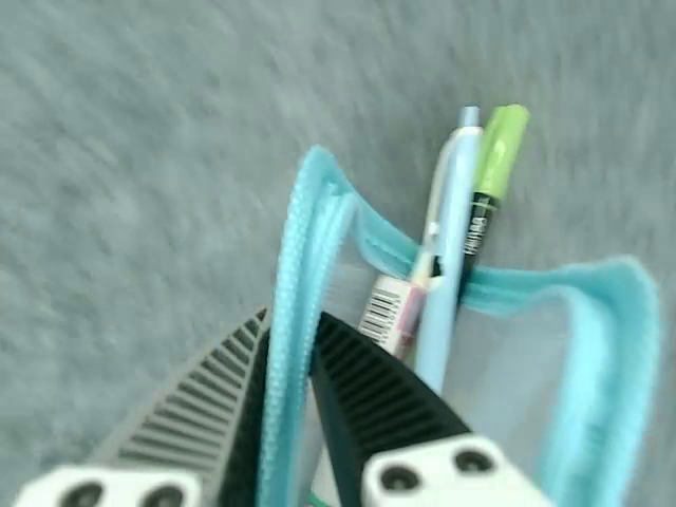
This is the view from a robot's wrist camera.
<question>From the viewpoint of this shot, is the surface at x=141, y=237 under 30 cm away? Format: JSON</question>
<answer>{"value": true}</answer>
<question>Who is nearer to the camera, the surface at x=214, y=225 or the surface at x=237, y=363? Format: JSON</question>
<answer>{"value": "surface at x=237, y=363"}</answer>
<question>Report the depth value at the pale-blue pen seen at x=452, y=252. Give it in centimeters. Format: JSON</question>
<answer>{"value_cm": 15.9}</answer>
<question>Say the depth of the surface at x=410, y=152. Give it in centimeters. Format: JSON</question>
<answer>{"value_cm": 17.7}</answer>
